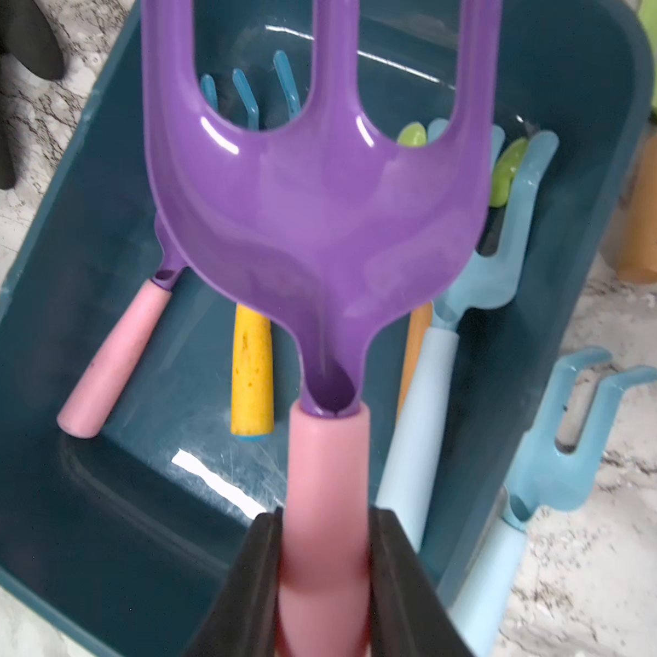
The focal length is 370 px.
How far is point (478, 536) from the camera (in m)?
0.15
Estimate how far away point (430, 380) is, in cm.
18.7
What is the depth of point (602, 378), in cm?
21.6
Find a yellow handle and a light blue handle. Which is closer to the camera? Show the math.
Yellow handle: pixel (252, 345), depth ≈ 21.5 cm
Light blue handle: pixel (405, 491), depth ≈ 17.8 cm
Comparison: 17.8 < 21.5
Closer: light blue handle
